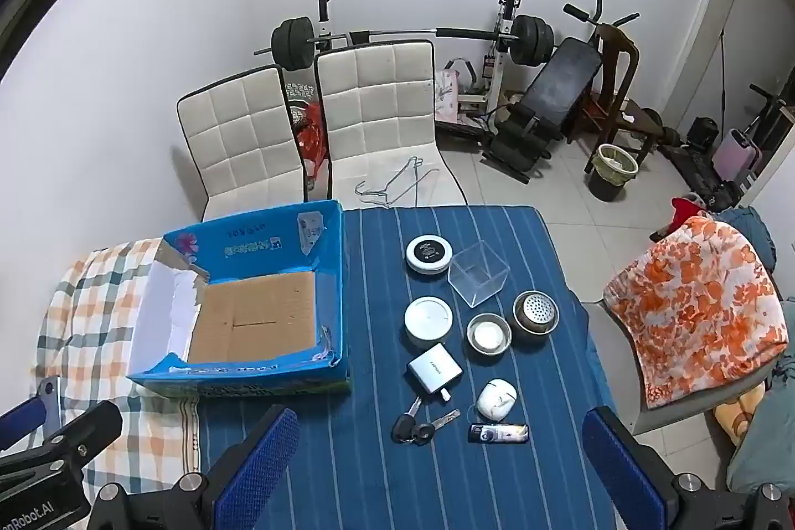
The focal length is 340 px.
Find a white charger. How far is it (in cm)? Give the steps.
Location: (435, 369)
Edge pixels: (420, 385), (453, 359)
Apparent size = √((453 − 420)² + (385 − 359)²) = 42 px
Real size ≈ 5.6 cm
Distance = focal length × real size / apparent size = 340 × 5.6 / 42 = 45.3 cm
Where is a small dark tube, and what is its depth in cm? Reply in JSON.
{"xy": [499, 434], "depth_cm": 42.3}
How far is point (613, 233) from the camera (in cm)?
160.0
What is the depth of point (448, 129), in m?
1.72
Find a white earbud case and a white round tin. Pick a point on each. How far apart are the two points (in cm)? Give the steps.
White earbud case: at (497, 400), depth ≈ 43.4 cm
White round tin: at (428, 318), depth ≈ 46.9 cm
Offset in the image plane ≈ 14.1 cm
Depth offset = 46.9 − 43.4 = 3.5 cm
Straight-line distance = √(offset in the image plane² + depth offset²) = √(14.1² + 3.5²) = 14.5 cm
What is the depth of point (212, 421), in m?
0.41
